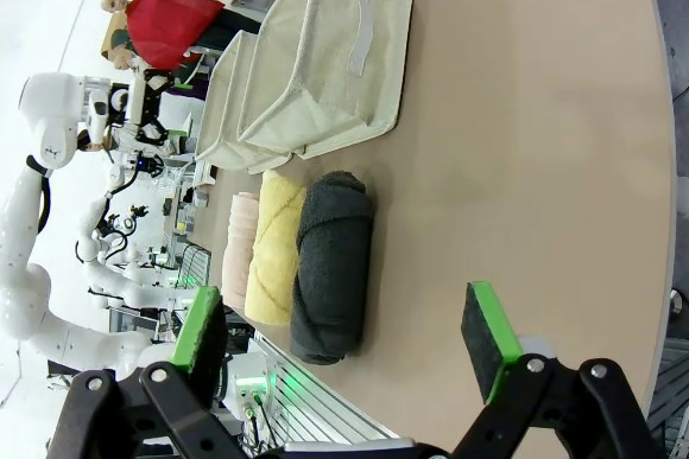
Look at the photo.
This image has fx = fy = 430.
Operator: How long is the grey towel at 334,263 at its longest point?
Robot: 0.217 m
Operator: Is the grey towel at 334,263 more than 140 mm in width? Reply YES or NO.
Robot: NO
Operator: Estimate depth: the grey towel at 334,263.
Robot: 0.448 m
